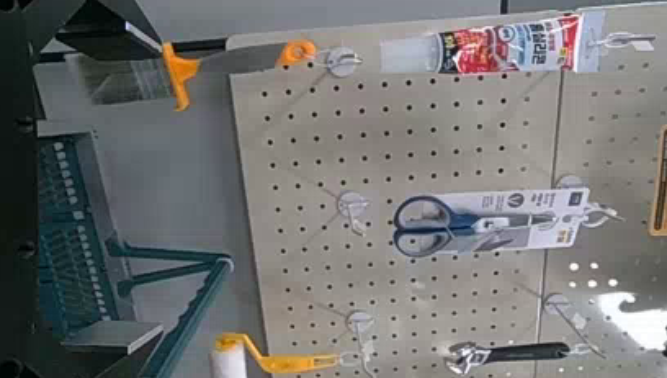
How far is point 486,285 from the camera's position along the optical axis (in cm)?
49.1

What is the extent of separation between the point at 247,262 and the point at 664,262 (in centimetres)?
58.7

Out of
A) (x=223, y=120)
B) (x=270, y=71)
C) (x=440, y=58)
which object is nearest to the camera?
(x=440, y=58)

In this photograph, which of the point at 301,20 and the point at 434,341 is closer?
the point at 301,20

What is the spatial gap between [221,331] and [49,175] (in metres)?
0.329

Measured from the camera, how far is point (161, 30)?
44.4 cm

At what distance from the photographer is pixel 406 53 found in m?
0.324

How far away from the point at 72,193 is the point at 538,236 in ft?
1.598

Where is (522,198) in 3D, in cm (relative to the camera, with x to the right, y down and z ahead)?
(19.7, 1.0, 36.7)

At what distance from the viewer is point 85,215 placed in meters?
0.350

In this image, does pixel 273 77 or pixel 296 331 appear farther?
pixel 296 331

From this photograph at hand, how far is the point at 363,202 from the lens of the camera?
1.501 ft

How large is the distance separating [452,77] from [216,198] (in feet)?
1.134

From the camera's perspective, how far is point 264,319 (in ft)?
1.643

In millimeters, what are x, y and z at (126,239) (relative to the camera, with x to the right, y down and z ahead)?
(-298, 73, 508)

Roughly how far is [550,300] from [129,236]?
0.608 meters

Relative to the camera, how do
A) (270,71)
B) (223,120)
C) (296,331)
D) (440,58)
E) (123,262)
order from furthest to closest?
(296,331) > (223,120) > (270,71) > (123,262) > (440,58)

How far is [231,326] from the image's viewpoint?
54.8 centimetres

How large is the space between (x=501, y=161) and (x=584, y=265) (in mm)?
201

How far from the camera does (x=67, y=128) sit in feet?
0.975

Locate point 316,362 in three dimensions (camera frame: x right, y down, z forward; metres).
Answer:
(-0.021, 0.216, 0.437)

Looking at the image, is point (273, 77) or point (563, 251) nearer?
point (273, 77)

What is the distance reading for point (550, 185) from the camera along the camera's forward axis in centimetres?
45.8
